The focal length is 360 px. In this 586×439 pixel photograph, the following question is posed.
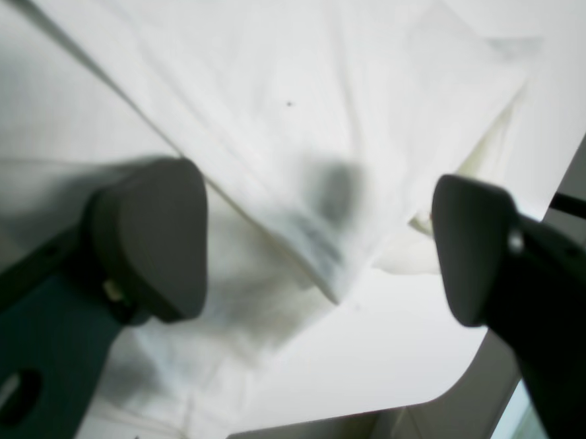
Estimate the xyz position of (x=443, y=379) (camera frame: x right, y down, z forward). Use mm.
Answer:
(115, 122, 270)

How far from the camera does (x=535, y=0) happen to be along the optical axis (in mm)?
179

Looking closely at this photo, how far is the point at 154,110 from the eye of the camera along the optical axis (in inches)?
4.04

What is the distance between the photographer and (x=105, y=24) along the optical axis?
0.091 metres

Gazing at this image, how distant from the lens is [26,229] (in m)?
0.101

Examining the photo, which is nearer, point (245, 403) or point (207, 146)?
point (207, 146)

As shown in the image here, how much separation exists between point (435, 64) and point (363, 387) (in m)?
0.187

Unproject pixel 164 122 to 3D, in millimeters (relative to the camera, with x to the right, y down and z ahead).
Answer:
(-36, -28, 105)

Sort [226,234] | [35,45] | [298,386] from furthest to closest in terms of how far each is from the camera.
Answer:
[298,386], [226,234], [35,45]

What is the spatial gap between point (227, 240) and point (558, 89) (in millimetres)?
225

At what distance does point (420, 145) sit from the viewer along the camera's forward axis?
0.154 metres

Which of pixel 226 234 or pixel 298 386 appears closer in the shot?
pixel 226 234

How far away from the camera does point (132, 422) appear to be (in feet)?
0.482

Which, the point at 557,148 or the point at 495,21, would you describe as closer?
the point at 495,21

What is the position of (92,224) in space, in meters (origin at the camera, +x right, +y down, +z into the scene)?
(-0.035, 0.001, 0.065)

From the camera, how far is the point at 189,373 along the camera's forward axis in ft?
0.503

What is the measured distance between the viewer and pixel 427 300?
0.735ft

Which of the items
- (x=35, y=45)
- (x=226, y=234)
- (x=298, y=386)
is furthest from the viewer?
(x=298, y=386)

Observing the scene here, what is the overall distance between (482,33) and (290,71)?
107 millimetres

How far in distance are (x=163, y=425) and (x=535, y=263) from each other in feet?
0.508

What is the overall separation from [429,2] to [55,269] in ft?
0.504

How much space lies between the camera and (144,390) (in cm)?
14.5

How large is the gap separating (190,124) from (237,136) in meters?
0.015
